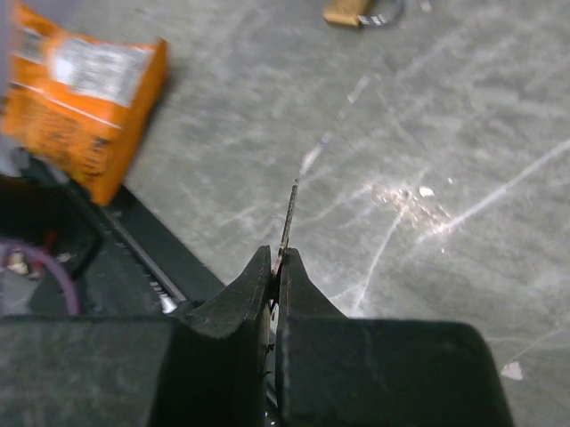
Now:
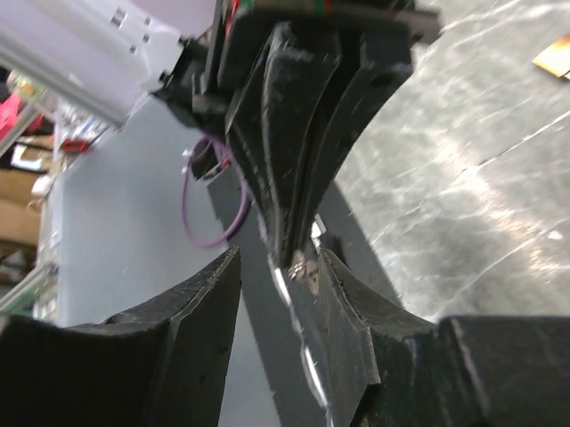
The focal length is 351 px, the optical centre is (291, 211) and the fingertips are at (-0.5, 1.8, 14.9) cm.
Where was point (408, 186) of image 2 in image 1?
[251, 204]
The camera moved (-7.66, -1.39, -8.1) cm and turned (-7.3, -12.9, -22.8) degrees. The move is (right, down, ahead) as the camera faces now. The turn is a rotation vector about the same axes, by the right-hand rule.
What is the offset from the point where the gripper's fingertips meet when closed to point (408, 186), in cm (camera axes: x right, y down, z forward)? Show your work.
Match in image 1: (251, 204)
Lens distortion: small
Without the rotation = (251, 204) rotated by (7.3, 12.9, 22.8) degrees = (343, 160)
Disparity in x = 343 − 408 = -65 px
Pixels from centre = 343 − 291 = 52 px
Depth = (focal length × move right − pixels from centre × move ahead) ÷ disparity = (351 × (-7.66) − 52 × (-8.1)) ÷ (-65) = (-2688.66 − (-421.2)) ÷ (-65) = -2267.46 ÷ (-65) = 34.9 cm
Right of the camera = (x − centre x) × depth ÷ focal length = (408 − 291) × 34.9 ÷ 351 = 11.6 cm
Down from the camera = (y − centre y) × depth ÷ focal length = (186 − 211) × 34.9 ÷ 351 = -2.5 cm
From the fingertips = (right, down, depth) − fingertips = (11.6, -2.5, 34.9) − (-0.5, 1.8, 14.9) = (12.1, -4.3, 20.0) cm
Between the fingers? no
